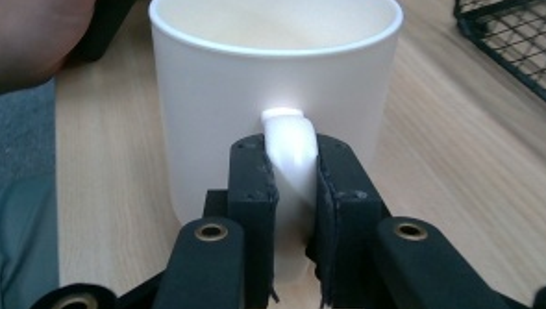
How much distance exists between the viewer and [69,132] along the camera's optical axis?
235 mm

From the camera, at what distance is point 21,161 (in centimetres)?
105.9

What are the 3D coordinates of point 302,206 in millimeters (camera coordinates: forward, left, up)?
(89, -6, -11)

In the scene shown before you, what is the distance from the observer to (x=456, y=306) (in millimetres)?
56

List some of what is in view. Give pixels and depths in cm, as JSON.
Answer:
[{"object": "white ceramic mug", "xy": [276, 80], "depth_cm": 9.8}]

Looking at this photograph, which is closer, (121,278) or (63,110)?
(121,278)

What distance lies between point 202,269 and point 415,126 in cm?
18.8

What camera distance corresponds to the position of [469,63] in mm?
252

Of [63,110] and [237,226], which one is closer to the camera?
[237,226]

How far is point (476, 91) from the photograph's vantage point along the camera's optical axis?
23.6 cm

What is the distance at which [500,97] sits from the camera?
23.2 centimetres

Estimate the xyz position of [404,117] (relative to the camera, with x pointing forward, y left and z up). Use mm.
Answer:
(227, -73, 21)

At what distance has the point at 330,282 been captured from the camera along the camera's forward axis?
8.1cm

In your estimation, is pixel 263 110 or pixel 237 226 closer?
pixel 237 226

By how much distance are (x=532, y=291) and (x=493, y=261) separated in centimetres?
1.6

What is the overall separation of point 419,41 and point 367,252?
22.7 cm

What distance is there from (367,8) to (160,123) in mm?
137

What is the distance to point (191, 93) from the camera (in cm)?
10.8
